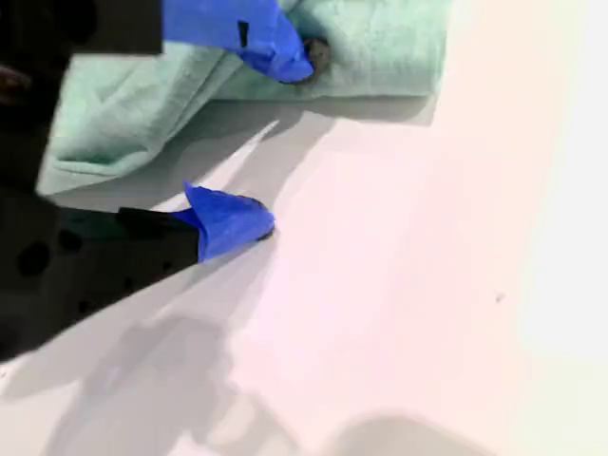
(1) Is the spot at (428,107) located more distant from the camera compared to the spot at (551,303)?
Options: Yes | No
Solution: Yes
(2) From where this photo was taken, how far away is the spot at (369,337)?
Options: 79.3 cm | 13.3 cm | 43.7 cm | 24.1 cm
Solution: 13.3 cm
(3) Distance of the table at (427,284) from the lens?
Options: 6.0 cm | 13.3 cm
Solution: 13.3 cm
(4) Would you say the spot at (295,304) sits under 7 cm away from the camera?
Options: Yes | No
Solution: No
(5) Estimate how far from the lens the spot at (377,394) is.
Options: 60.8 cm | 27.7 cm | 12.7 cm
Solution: 12.7 cm
